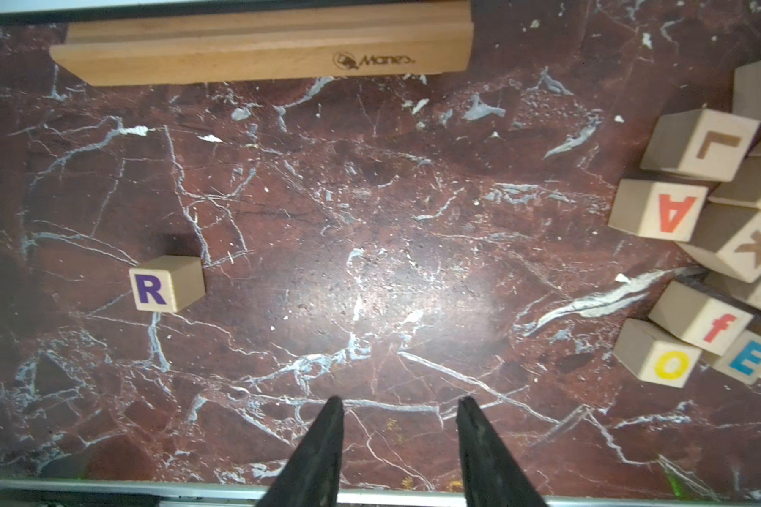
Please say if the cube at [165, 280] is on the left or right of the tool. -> left
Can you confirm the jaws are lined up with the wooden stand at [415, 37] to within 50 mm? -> Nope.
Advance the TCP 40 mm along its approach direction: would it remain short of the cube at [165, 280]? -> Yep.
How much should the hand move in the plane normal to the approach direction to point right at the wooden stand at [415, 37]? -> Right 6 mm and up 108 mm.
